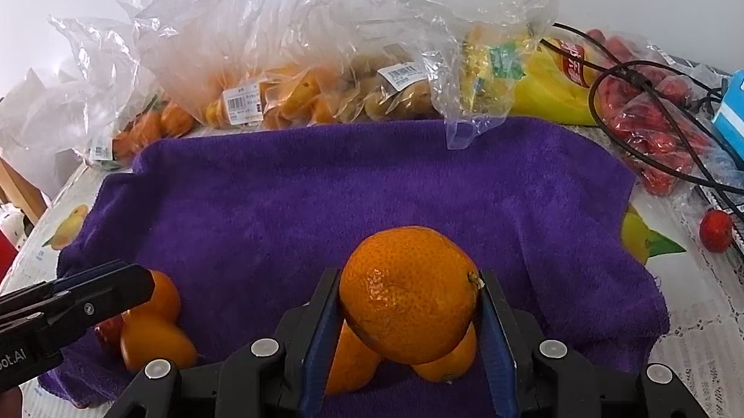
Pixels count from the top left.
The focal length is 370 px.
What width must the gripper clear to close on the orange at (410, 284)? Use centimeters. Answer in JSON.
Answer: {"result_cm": 4.1}
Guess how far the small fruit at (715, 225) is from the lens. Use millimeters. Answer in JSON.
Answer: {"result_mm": 171}
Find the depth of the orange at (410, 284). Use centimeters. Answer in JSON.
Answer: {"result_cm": 9.5}
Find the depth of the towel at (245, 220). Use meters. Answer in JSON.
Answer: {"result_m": 0.242}
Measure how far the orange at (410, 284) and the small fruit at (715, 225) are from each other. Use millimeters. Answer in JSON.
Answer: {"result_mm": 207}
